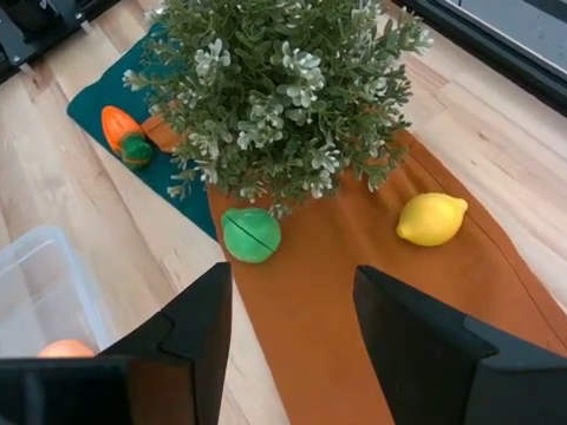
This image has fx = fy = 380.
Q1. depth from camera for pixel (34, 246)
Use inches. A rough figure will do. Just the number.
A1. 14

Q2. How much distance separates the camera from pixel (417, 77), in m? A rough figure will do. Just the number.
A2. 0.42

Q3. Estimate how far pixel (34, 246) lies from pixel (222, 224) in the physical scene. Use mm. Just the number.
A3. 183

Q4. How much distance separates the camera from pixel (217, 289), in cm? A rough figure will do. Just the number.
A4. 9

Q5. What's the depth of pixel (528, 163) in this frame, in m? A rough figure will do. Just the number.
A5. 0.36

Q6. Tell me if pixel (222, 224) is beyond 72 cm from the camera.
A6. No.

